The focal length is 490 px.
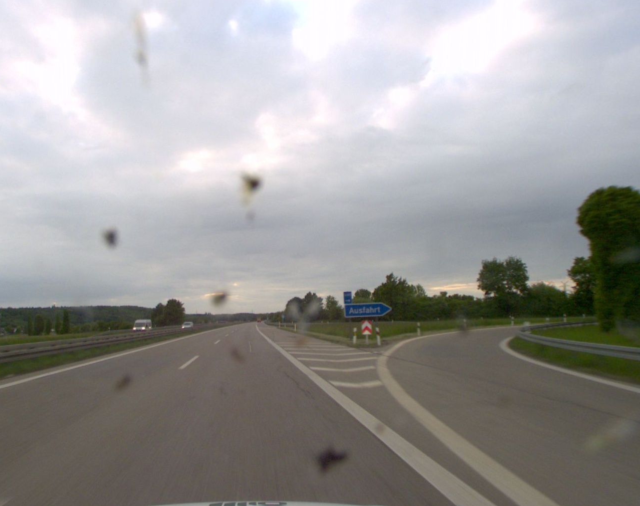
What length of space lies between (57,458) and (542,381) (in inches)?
423

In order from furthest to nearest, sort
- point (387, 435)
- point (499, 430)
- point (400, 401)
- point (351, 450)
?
1. point (400, 401)
2. point (499, 430)
3. point (387, 435)
4. point (351, 450)

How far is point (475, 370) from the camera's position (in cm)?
1438

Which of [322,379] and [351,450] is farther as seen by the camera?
[322,379]

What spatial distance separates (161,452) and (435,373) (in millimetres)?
9536

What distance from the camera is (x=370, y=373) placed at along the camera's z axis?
13.4 m

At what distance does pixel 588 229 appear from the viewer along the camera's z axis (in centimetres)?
4146

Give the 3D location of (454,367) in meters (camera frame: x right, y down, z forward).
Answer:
(3.83, 3.42, 14.92)

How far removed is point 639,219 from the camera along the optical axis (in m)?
37.9

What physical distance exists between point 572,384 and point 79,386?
37.0 feet

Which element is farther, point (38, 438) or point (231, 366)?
point (231, 366)

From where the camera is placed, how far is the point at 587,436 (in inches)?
251

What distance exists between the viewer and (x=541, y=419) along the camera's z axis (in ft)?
24.2

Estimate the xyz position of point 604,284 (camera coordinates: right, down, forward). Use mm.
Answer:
(20652, 2652, 40444)

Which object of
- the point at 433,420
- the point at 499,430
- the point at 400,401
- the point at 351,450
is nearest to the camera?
the point at 351,450

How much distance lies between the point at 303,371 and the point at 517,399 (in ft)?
20.2

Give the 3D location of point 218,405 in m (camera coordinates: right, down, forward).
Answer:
(-1.84, 2.67, 8.21)

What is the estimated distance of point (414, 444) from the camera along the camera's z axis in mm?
5847

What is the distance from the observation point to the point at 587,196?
136 feet

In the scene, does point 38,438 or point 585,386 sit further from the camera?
point 585,386

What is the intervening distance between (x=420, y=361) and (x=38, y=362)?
535 inches

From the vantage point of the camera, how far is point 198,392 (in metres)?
9.71

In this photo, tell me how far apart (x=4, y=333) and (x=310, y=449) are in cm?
4921
